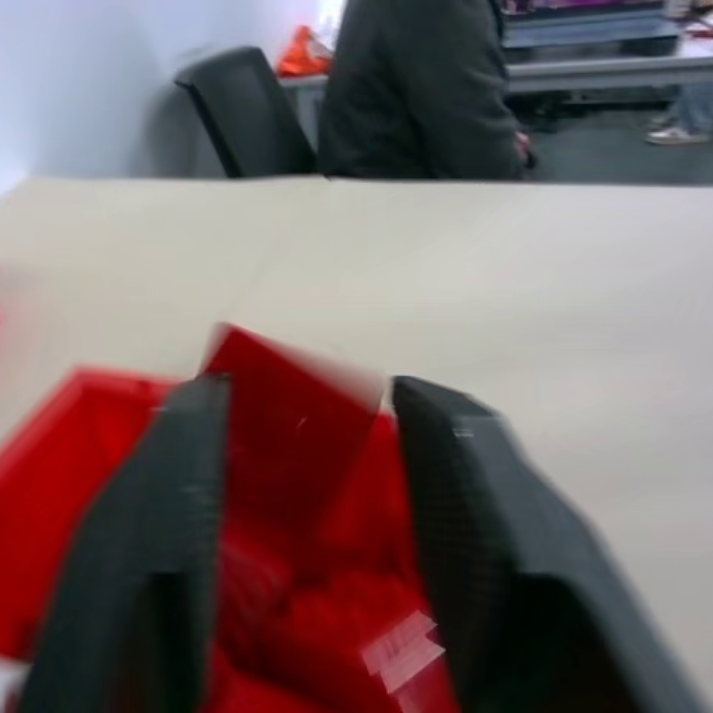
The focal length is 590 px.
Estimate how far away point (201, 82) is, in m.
0.97
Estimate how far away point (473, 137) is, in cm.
81.1
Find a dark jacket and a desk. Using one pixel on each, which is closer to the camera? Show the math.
Dark jacket: at (421, 88), depth: about 80.8 cm
Desk: at (627, 66), depth: about 102.9 cm
Comparison: 80.8 < 102.9
Closer to the camera: dark jacket
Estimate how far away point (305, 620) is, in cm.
16.7
